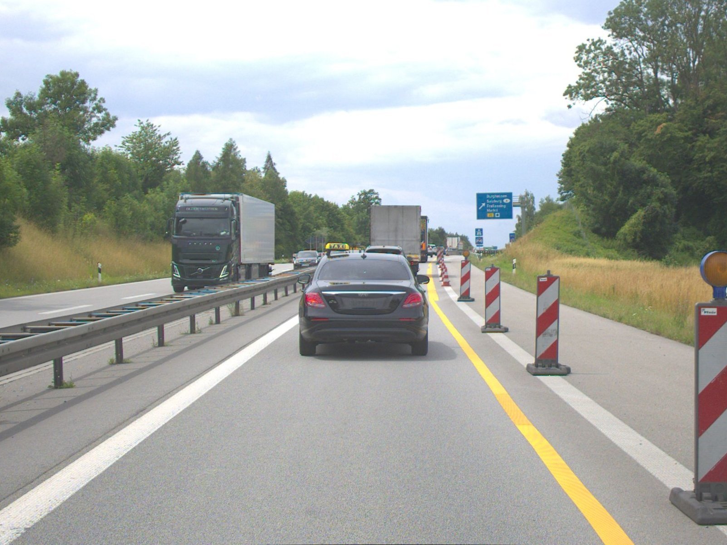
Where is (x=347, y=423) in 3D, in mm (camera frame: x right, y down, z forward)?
(-137, 1315, 13637)

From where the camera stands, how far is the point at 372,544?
8.12 meters

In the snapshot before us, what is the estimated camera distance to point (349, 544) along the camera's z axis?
8096 mm

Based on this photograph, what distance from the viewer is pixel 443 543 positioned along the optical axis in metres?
8.13

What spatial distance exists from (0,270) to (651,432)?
5657cm

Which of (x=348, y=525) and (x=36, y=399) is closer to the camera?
(x=348, y=525)

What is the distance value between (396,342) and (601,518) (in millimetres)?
11797

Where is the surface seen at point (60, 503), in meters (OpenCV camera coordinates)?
(-1.82, 1.38, 9.38)

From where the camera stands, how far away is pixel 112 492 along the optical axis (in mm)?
9717

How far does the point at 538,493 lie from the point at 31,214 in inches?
2616

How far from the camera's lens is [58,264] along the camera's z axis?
248ft

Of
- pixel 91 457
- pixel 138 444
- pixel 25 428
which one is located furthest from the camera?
pixel 25 428

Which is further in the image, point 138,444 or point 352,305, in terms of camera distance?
point 352,305

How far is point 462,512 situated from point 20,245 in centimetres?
6672

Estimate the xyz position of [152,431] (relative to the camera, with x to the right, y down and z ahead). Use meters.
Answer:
(-1.76, 1.32, 13.03)

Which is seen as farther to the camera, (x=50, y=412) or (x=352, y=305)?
(x=352, y=305)

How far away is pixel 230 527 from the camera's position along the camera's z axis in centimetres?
854

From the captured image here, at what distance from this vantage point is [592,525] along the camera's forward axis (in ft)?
28.5

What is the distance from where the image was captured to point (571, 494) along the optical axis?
9659 millimetres

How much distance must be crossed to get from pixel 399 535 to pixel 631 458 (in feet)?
11.1

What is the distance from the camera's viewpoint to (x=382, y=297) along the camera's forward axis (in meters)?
20.6

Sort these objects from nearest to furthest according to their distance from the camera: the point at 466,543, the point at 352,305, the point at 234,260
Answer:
the point at 466,543 < the point at 352,305 < the point at 234,260

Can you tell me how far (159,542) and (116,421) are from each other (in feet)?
19.9
